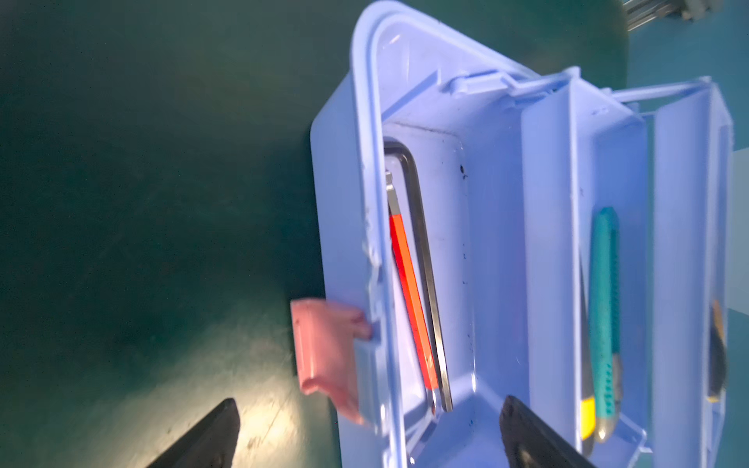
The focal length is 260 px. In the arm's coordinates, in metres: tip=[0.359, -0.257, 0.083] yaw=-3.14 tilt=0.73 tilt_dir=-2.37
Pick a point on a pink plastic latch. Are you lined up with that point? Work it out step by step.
Pink plastic latch: at (324, 348)
Spot straight below the gripper: (351, 391)
Gap right in the image: about 0.004 m
Gap up in the image: about 0.006 m
Image right, in the arm's axes = (cos(yaw), sin(yaw)) = (cos(-3.14), sin(-3.14)) = (-1.000, -0.002)
Image up, in the arm's axes = (-sin(yaw), cos(yaw)) = (0.002, -1.000)
Move = gap right * image right + gap up * image up = 0.004 * (-1.000, -0.002) + 0.006 * (0.002, -1.000) = (-0.004, -0.006) m
Goal = tip + move = (0.359, -0.257) + (-0.004, -0.006) = (0.355, -0.263) m
Length of the move = sqrt((-0.004)^2 + (-0.006)^2) = 0.007 m
Lined up (within 0.02 m)? 0.007 < 0.02, so yes
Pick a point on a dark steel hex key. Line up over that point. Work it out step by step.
Dark steel hex key: at (425, 263)
Spot straight below the gripper: (351, 391)
Gap right in the image: about 0.090 m
Gap up in the image: about 0.045 m
Image right, in the arm's axes = (cos(yaw), sin(yaw)) = (cos(-3.14), sin(-3.14)) = (-1.000, -0.002)
Image up, in the arm's axes = (-sin(yaw), cos(yaw)) = (0.002, -1.000)
Move = gap right * image right + gap up * image up = 0.090 * (-1.000, -0.002) + 0.045 * (0.002, -1.000) = (-0.090, -0.045) m
Goal = tip + move = (0.359, -0.257) + (-0.090, -0.045) = (0.269, -0.302) m
Length of the move = sqrt((-0.090)^2 + (-0.045)^2) = 0.101 m
Lined up already (within 0.02 m)? 0.101 >= 0.02, so no
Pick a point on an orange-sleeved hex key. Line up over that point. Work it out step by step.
Orange-sleeved hex key: at (414, 303)
Spot straight below the gripper: (351, 391)
Gap right in the image: about 0.077 m
Gap up in the image: about 0.019 m
Image right, in the arm's axes = (cos(yaw), sin(yaw)) = (cos(-3.14), sin(-3.14)) = (-1.000, -0.002)
Image up, in the arm's axes = (-sin(yaw), cos(yaw)) = (0.002, -1.000)
Move = gap right * image right + gap up * image up = 0.077 * (-1.000, -0.002) + 0.019 * (0.002, -1.000) = (-0.077, -0.019) m
Goal = tip + move = (0.359, -0.257) + (-0.077, -0.019) = (0.282, -0.276) m
Length of the move = sqrt((-0.077)^2 + (-0.019)^2) = 0.079 m
Lined up already (within 0.02 m)? 0.079 >= 0.02, so no
